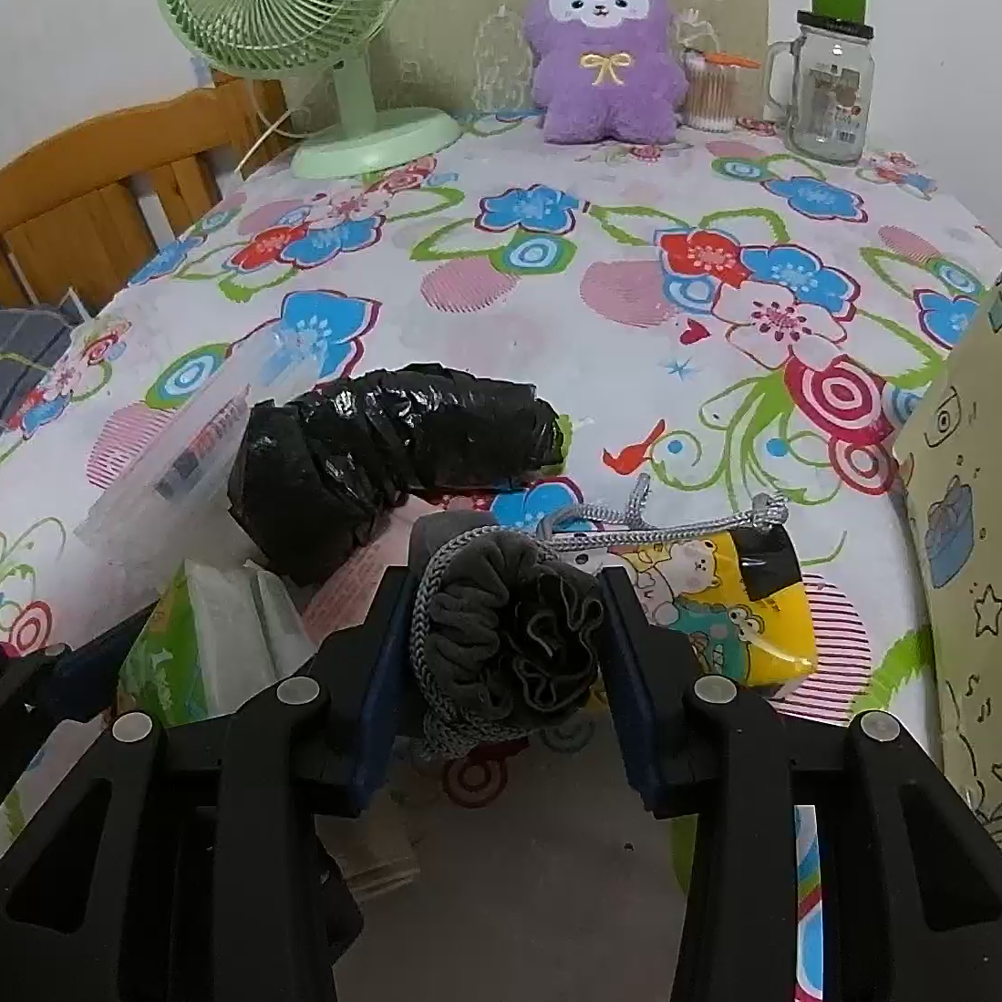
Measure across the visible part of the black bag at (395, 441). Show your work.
Real size ≈ 9.6 cm
Edges: (235, 520), (516, 382)
Size in pixels = √((516 − 235)² + (520 − 382)²) = 313 px
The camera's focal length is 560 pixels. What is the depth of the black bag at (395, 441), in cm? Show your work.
Depth = focal length × real size / size in pixels = 560 × 9.6 / 313 = 17.2 cm
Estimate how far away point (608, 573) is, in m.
0.11
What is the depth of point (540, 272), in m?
0.29
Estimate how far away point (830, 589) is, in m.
0.15
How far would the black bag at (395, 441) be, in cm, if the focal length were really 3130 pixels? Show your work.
Depth = focal length × real size / size in pixels = 3130 × 9.6 / 313 = 96.0 cm
